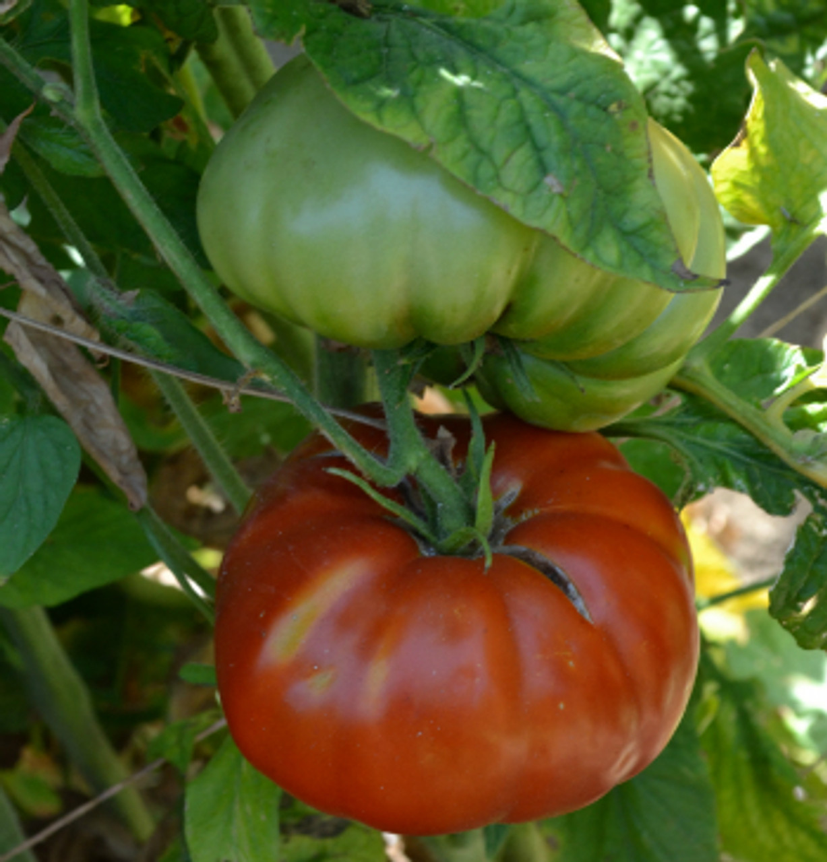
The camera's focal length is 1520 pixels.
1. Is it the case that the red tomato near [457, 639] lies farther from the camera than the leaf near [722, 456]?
Nope
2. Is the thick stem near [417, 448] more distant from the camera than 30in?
Nope
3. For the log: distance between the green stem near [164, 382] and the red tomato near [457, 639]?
Around 9.8cm
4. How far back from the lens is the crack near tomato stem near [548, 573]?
Around 30.6cm
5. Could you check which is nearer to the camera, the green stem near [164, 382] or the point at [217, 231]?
The point at [217, 231]
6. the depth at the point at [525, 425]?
Around 33.5cm
